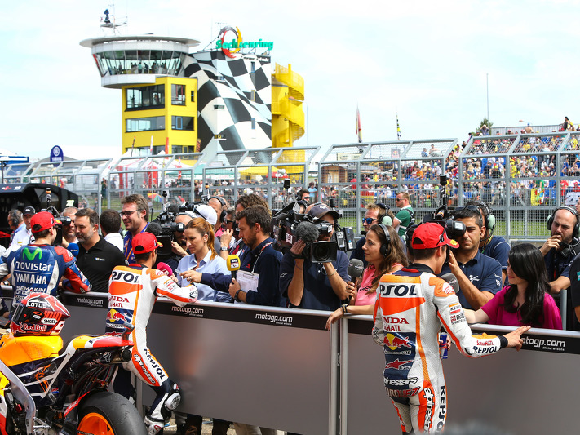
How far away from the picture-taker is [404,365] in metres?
3.90

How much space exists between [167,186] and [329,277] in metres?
12.1

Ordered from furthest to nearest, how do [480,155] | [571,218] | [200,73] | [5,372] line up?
[200,73], [480,155], [571,218], [5,372]

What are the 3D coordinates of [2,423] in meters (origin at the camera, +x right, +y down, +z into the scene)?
(-2.15, 1.55, 5.05)

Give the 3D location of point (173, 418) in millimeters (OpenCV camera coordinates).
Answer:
(-1159, 1993, 6694)

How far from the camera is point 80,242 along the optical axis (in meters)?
6.90

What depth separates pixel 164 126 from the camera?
6432cm

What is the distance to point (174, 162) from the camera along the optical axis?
1711 centimetres

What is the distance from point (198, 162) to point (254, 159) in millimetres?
1553

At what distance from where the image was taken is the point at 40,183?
1906 centimetres

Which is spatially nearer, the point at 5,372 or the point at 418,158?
the point at 5,372

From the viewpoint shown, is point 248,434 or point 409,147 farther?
point 409,147

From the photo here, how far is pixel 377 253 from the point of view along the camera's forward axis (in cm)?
485

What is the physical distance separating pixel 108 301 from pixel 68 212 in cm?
286

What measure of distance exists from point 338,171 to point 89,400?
10208 mm

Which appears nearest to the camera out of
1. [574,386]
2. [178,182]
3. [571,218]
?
[574,386]

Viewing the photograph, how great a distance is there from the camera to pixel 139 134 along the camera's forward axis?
65.3 m

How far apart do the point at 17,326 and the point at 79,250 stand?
1922mm

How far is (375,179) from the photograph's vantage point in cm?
1384

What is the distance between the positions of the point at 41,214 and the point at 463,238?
145 inches

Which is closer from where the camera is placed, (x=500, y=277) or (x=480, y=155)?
(x=500, y=277)

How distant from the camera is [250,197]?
280 inches

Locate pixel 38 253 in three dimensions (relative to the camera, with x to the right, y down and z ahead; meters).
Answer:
(-2.24, 0.32, 6.00)
